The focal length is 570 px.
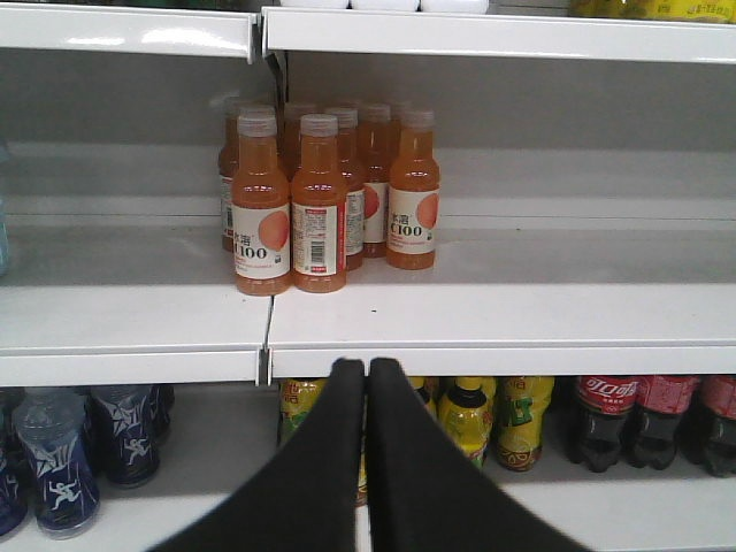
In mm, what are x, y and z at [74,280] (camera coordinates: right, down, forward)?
(-335, 27, 662)

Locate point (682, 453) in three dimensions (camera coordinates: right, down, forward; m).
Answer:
(0.471, 0.293, 0.850)

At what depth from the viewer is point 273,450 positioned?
0.840m

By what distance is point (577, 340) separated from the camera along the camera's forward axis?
0.575m

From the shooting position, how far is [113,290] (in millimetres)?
642

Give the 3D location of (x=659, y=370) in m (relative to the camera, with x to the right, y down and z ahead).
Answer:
(0.301, 0.117, 0.587)

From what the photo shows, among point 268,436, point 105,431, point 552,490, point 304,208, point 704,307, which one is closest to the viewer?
point 304,208

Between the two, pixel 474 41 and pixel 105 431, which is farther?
pixel 105 431

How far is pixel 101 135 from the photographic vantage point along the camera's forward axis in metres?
0.789

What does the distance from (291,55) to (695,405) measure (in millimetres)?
745

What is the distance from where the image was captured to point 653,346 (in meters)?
0.580

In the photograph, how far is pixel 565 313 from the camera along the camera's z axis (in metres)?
0.630

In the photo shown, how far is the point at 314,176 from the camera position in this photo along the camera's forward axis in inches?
24.04

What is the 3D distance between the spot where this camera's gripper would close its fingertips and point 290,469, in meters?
0.046

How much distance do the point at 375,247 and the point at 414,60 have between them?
264mm

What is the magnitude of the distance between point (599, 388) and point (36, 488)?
70.5 centimetres

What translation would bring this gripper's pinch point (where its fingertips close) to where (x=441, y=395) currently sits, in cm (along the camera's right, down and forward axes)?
(9.3, 14.0, 57.8)

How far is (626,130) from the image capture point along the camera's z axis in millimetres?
843

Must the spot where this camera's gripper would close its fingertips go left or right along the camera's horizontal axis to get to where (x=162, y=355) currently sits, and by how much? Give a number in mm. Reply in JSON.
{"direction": "left", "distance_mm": 188}

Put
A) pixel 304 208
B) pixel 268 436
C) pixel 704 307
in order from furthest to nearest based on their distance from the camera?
pixel 268 436, pixel 704 307, pixel 304 208

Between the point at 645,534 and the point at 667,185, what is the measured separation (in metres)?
0.499

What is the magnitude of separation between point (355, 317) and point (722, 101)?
2.129 ft

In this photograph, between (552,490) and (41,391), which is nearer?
(41,391)

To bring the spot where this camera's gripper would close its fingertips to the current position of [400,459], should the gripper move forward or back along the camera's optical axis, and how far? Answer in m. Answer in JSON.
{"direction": "back", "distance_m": 0.041}

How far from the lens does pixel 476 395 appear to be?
675mm

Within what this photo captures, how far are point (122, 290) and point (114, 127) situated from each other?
0.269 m

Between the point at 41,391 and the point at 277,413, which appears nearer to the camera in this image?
the point at 41,391
